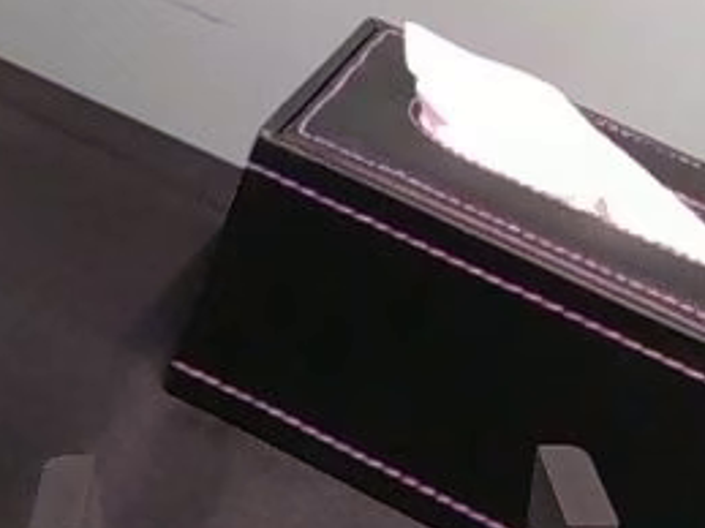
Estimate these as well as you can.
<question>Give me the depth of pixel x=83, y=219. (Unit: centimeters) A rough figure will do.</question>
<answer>That's 39 centimeters.</answer>
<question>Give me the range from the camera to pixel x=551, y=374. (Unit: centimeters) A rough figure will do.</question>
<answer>The camera is 29 centimeters from pixel x=551, y=374.</answer>
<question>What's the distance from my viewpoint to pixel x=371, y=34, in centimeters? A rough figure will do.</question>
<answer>Estimated at 38 centimeters.</answer>
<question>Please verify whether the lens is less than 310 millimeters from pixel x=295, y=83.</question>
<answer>No.</answer>
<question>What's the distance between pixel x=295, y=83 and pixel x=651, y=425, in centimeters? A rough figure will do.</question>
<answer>It's about 47 centimeters.</answer>
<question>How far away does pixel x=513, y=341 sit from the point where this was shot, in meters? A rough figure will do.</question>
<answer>About 0.29 meters from the camera.</answer>
